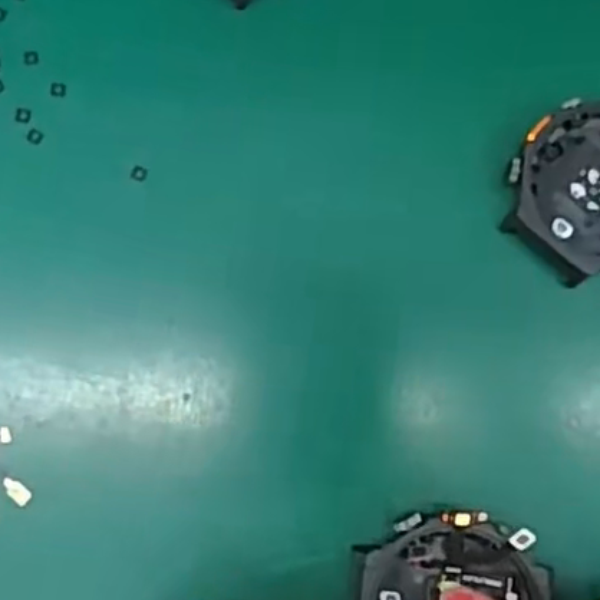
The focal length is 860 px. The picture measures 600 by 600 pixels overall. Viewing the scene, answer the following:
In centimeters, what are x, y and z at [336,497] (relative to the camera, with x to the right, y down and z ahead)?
(1.1, 5.8, 25.8)

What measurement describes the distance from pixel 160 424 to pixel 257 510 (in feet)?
0.122

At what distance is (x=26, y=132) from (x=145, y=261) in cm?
5.5

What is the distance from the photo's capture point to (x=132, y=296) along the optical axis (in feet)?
0.823

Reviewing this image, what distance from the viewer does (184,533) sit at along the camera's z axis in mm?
242

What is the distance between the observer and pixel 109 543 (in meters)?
0.241

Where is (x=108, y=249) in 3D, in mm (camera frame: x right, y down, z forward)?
(-57, -15, 252)

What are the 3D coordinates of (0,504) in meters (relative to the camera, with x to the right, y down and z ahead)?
(-0.085, 0.058, 0.243)

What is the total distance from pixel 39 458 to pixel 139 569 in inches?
1.66

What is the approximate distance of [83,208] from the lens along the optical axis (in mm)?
253

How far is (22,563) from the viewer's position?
24.1 cm

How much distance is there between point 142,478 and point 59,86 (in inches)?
4.76

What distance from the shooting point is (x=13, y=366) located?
0.812 ft

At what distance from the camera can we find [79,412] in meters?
0.246

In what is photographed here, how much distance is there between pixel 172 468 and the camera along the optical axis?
0.245m

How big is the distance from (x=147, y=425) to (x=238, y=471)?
30 millimetres

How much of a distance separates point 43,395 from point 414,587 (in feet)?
0.385

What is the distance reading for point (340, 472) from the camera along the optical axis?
26.0 cm
